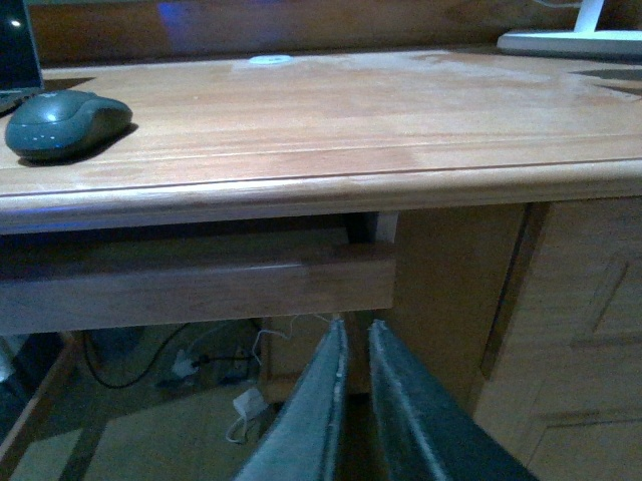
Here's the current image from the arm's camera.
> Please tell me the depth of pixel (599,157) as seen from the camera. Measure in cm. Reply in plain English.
From the viewpoint of this photo, pixel (599,157) is 25.1 centimeters away.
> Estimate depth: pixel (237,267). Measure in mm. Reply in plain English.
The z-distance from the camera to pixel (237,267) is 265 millimeters.
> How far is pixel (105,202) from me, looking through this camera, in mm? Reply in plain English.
Pixel (105,202) appears at a camera distance of 226 millimeters.
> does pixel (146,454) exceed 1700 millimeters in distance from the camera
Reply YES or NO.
NO
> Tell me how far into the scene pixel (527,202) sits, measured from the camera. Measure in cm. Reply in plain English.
The distance between the lens and pixel (527,202) is 28.4 centimeters.
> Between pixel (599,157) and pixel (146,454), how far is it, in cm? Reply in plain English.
The direct distance between pixel (146,454) and pixel (599,157) works out to 107.8 centimeters.
